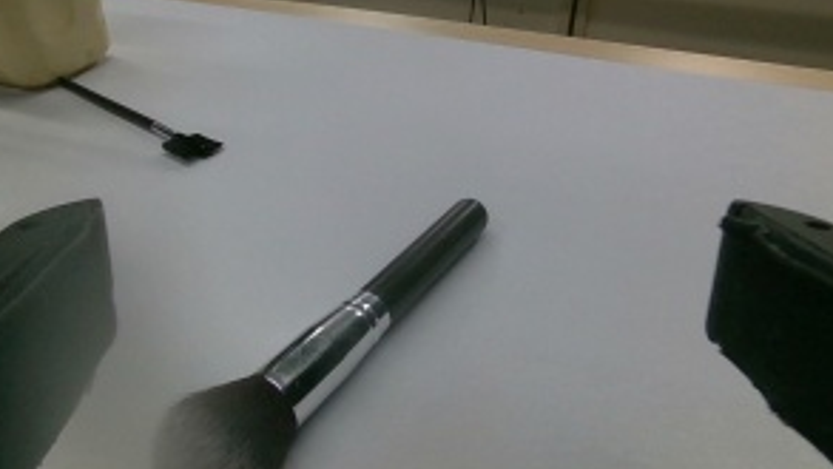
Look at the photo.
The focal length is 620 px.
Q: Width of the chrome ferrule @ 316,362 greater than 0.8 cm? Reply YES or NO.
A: YES
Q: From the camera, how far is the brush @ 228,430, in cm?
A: 16.4 cm
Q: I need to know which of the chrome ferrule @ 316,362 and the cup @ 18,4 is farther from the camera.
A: The cup
